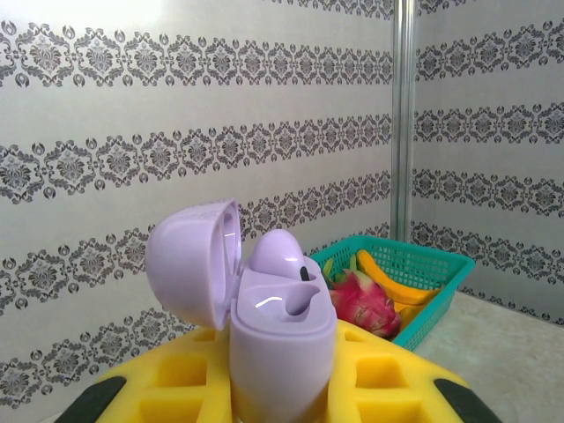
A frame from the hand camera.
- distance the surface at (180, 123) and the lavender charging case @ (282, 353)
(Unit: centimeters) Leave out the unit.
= 51.8
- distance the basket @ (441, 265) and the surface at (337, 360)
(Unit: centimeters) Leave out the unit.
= 67.4
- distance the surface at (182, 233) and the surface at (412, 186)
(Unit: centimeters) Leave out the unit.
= 86.7
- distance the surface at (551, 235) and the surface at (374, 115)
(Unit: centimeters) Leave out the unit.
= 42.2
